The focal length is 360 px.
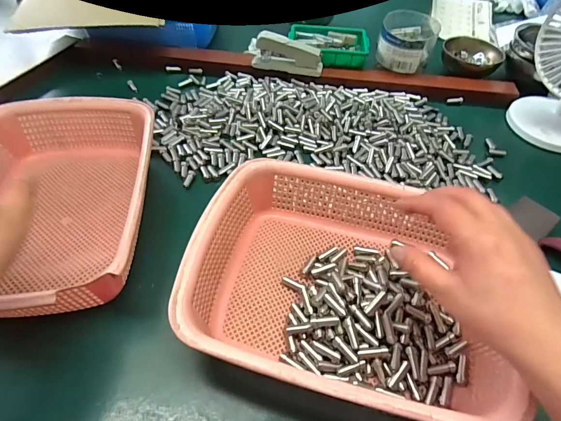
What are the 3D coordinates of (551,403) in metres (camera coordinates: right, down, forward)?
(0.167, 0.119, 0.223)

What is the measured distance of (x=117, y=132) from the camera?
1.614 feet

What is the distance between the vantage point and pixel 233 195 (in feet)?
1.23

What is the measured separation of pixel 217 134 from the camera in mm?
540

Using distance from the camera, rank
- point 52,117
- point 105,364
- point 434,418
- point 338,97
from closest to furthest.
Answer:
point 434,418 → point 105,364 → point 52,117 → point 338,97

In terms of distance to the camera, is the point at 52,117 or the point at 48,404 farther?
the point at 52,117

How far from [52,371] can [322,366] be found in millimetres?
245

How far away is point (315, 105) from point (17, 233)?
43.5 cm

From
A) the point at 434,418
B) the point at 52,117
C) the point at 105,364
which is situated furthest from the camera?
the point at 52,117

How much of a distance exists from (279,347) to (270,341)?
0.01 metres

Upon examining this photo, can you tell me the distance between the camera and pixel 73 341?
1.140 feet

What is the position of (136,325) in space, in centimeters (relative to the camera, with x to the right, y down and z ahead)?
(-15.4, 12.3, 38.7)

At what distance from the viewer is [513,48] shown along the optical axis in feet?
2.09

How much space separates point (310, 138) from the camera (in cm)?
54.3

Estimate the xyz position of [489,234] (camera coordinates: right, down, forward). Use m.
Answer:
(0.138, 0.016, 0.238)

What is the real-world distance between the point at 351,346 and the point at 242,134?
13.47 inches

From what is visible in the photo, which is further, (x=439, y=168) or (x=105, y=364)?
(x=439, y=168)

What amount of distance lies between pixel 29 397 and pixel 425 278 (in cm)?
34.1

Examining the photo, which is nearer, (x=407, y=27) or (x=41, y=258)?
(x=41, y=258)

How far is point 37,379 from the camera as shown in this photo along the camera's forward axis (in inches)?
12.53

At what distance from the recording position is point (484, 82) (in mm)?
651

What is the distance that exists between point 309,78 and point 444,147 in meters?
0.25

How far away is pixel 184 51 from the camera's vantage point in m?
0.66
